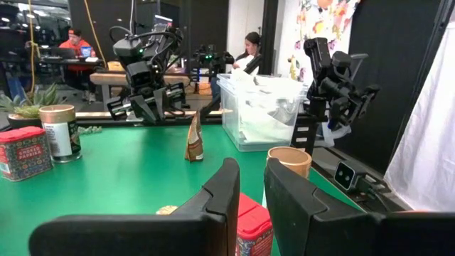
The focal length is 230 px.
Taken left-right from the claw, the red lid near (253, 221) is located 14 millimeters right.
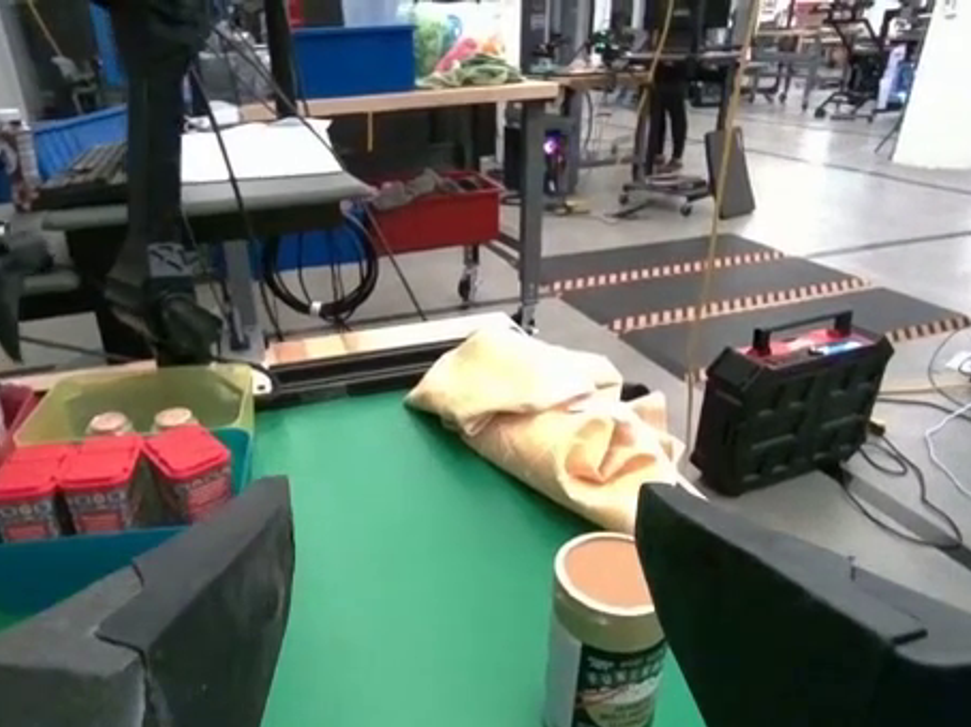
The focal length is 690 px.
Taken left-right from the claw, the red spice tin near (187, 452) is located 171 millimeters left.
